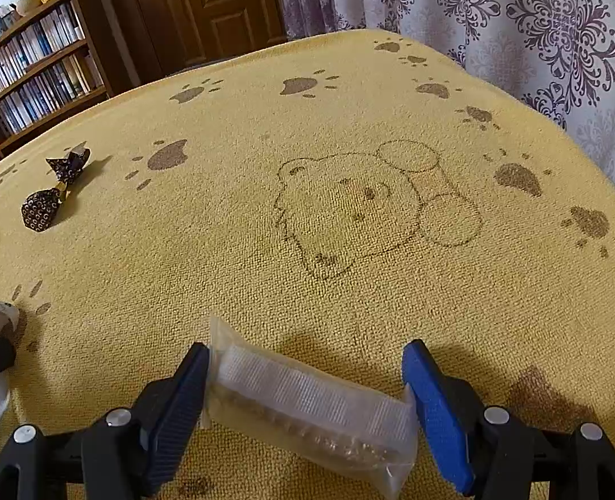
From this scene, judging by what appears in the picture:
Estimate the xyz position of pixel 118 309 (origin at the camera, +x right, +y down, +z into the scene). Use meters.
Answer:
(-0.099, 0.031, 0.162)

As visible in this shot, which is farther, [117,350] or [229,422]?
[117,350]

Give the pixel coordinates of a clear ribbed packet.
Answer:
(310, 410)

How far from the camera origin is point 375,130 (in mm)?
234

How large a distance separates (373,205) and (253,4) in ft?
5.33

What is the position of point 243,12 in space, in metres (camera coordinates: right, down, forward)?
(-0.299, -1.112, 1.348)

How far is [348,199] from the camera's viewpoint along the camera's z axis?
18.8cm

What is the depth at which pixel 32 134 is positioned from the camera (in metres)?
1.42

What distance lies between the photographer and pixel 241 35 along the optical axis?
1426mm

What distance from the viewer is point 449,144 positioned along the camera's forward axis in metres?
0.21

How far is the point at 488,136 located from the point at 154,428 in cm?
24.7

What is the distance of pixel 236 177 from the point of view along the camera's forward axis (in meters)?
0.22

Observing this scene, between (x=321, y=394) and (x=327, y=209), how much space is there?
0.357 feet

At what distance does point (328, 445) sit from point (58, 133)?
1.733ft

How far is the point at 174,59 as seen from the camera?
1451 millimetres

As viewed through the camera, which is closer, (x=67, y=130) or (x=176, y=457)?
(x=176, y=457)

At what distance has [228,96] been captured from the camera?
323mm

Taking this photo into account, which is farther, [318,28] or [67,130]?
[318,28]

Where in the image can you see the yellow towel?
[368,119]
